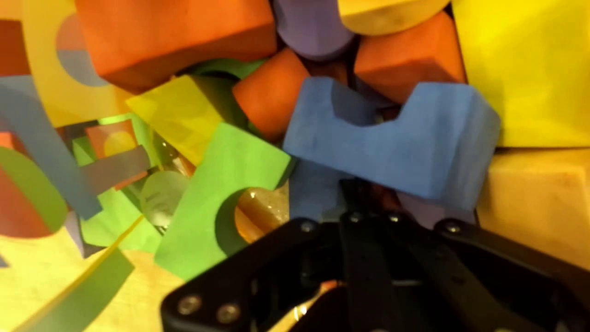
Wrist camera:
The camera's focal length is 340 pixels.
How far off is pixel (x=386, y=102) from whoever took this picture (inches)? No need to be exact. 6 in
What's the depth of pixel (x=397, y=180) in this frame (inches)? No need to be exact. 5 in
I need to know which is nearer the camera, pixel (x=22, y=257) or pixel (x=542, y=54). Pixel (x=542, y=54)
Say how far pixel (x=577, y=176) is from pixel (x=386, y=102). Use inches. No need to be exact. 3 in
